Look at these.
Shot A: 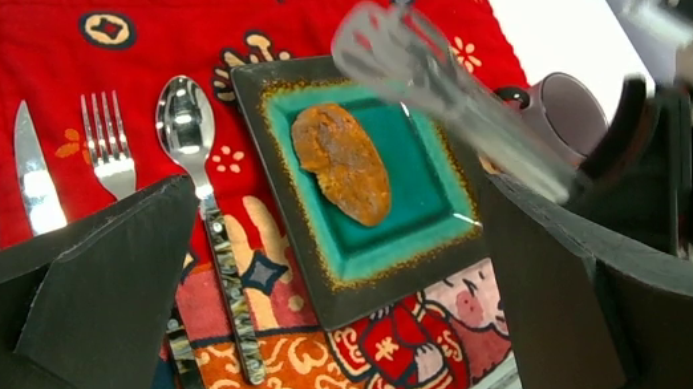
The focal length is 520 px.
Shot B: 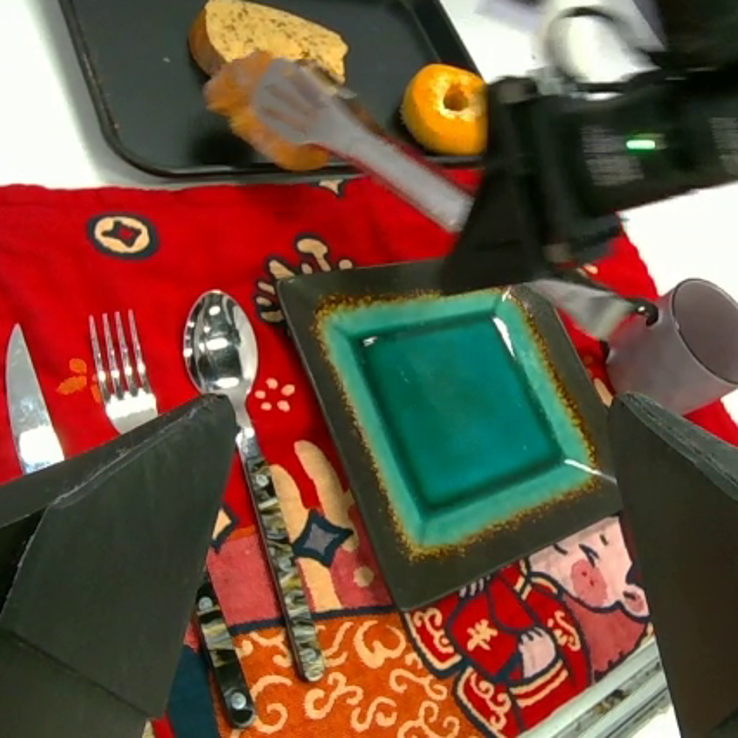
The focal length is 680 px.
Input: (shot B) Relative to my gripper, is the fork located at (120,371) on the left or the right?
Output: Left
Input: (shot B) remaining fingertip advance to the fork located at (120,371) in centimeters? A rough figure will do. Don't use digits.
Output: Thirteen centimetres
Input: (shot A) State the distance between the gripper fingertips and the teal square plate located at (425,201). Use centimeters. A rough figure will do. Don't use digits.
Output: Thirty-one centimetres
